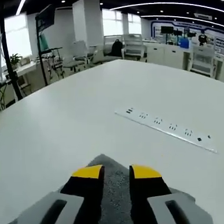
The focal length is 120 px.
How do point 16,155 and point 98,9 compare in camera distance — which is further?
point 98,9

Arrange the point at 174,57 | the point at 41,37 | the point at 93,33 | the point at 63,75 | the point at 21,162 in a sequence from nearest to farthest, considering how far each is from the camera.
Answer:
the point at 21,162
the point at 41,37
the point at 174,57
the point at 63,75
the point at 93,33

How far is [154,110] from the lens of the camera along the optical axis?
13.31 inches

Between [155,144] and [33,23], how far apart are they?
4993 millimetres

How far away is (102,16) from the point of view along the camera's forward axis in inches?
164.62

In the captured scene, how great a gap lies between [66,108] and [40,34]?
5.258 ft

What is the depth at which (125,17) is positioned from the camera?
16.693 ft

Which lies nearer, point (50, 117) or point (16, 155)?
point (16, 155)

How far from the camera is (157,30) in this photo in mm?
5896

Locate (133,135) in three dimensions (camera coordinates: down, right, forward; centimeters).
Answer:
(5.2, 4.9, 26.8)

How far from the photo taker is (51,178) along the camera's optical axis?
0.605 ft

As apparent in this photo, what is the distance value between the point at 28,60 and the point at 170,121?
3.011m

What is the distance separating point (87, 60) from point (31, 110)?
9.671ft

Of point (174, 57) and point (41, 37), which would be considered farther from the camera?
point (174, 57)

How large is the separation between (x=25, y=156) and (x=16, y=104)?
35.8cm

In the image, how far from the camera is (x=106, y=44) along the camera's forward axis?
255.3cm

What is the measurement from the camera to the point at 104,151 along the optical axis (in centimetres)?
23.7

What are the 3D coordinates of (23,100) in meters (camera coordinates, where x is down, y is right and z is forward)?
(-0.052, -0.423, 0.472)

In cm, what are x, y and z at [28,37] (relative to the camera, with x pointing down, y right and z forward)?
(-256.3, -289.2, 291.1)

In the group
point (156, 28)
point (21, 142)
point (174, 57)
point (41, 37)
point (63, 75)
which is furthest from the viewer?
point (156, 28)

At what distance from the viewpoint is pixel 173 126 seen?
0.902 feet

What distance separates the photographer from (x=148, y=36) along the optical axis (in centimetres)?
631.4

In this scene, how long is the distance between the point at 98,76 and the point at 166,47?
6.866ft
